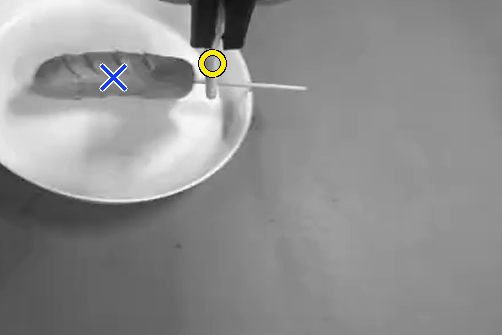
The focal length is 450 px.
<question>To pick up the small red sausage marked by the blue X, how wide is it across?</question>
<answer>27 mm</answer>
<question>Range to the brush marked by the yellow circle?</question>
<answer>178 mm</answer>
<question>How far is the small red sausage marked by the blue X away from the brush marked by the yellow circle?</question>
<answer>104 mm</answer>
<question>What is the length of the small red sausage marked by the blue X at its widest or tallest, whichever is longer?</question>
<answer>96 mm</answer>
